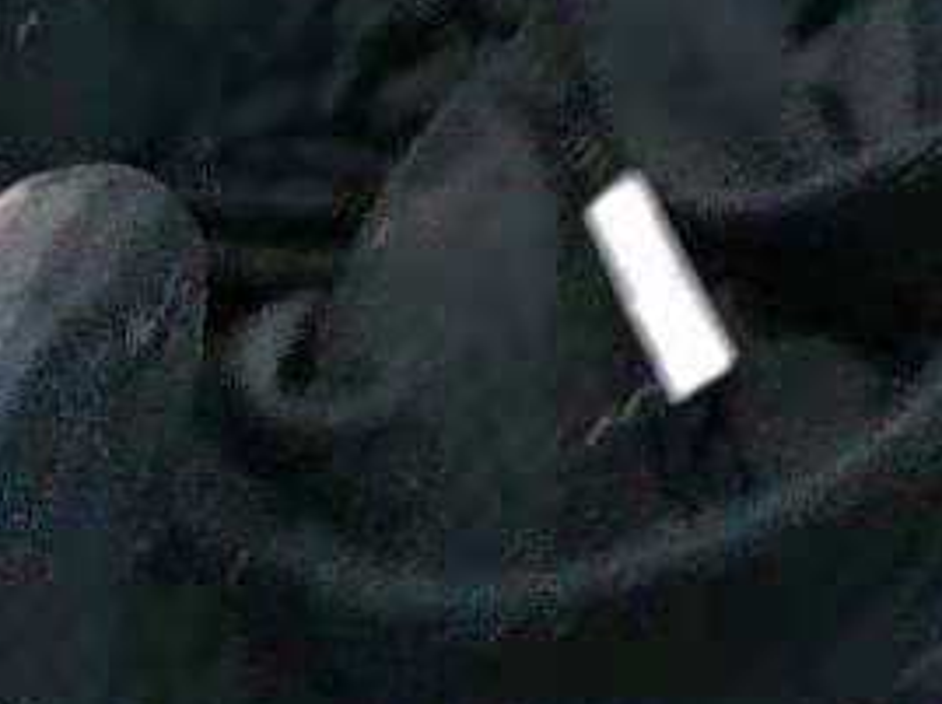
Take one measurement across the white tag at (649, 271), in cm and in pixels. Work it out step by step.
True span ≈ 3.0 cm
Edge pixels: (608, 187), (708, 388)
Span in the image = √((708 - 608)² + (388 - 187)²) = 225 px
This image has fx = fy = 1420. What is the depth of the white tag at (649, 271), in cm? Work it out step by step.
Depth = focal length × true span / span in the image = 1420 × 3.0 / 225 = 18.9 cm
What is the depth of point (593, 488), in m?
0.192
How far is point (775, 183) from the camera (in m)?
0.196
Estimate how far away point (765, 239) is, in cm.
19.4
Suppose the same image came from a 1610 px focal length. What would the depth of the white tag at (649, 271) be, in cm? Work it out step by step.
Depth = focal length × true span / span in the image = 1610 × 3.0 / 225 = 21.5 cm
